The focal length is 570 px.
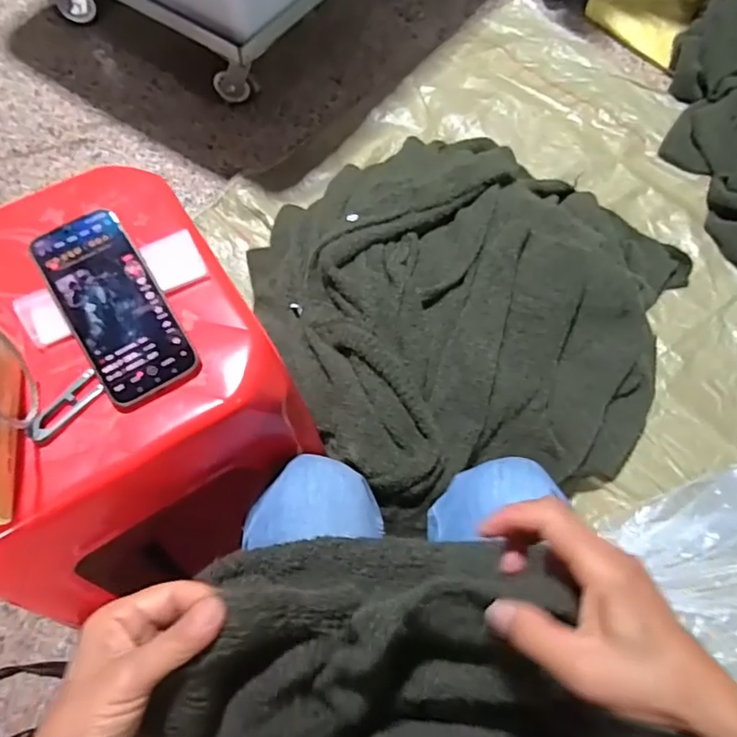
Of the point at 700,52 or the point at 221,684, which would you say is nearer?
the point at 221,684

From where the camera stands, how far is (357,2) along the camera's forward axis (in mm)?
1365

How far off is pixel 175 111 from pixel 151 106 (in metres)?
0.056

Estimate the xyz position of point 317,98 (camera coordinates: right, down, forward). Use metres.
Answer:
(-0.112, -0.594, 1.250)

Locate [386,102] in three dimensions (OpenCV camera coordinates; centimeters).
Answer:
(3.8, -57.7, 123.7)

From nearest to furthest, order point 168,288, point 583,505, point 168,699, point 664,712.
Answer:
point 664,712 < point 168,699 < point 168,288 < point 583,505

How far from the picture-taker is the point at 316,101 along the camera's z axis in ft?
4.089

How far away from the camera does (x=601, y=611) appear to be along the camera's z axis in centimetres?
29.7

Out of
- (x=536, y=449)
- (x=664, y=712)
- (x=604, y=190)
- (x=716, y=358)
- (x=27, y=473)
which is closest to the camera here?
(x=664, y=712)

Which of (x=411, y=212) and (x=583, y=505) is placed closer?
(x=411, y=212)

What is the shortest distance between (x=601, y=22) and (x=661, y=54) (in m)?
0.165

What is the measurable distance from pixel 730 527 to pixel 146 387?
2.875 ft

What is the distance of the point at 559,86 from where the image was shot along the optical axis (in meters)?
1.242

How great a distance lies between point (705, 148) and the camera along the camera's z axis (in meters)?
1.130

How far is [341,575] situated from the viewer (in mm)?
483

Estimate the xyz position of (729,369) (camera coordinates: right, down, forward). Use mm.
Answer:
(622, 2, 981)

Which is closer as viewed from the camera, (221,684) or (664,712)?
(664,712)

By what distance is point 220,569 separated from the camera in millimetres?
455

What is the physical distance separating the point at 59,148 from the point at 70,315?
91.3cm

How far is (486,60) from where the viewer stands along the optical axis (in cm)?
129.1

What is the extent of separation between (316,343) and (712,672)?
576mm

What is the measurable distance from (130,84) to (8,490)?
1143 millimetres

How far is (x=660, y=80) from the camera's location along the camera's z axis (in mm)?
1280
